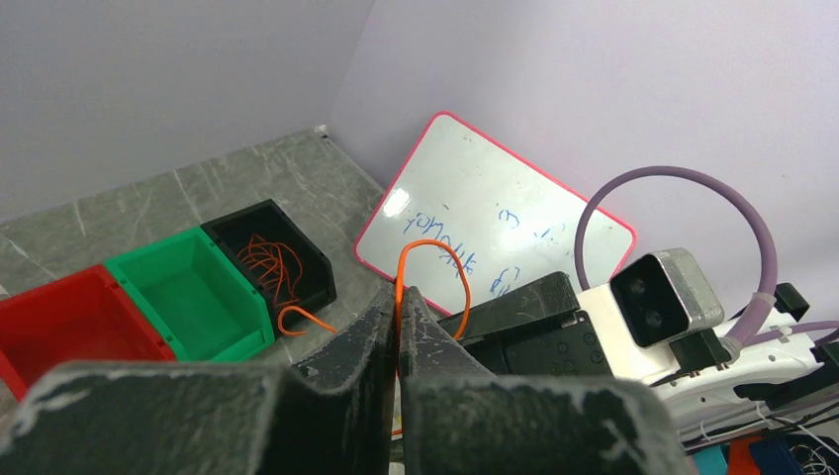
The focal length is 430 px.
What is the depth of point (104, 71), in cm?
50.7
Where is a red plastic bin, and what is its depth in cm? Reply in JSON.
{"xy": [74, 321], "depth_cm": 50.2}
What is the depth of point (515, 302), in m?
0.226
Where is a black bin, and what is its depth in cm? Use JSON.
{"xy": [260, 220], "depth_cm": 65.5}
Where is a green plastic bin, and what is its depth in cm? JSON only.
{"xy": [193, 296], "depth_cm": 58.8}
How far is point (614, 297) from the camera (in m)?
0.236
